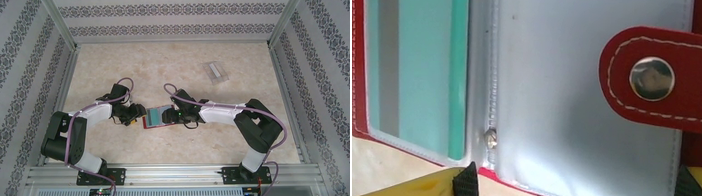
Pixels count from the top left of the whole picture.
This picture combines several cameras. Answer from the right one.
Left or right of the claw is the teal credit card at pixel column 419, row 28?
left
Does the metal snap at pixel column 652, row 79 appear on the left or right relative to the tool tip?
right
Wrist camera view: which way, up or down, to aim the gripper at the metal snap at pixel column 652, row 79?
up
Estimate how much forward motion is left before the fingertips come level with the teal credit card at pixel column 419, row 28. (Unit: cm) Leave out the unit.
5.3
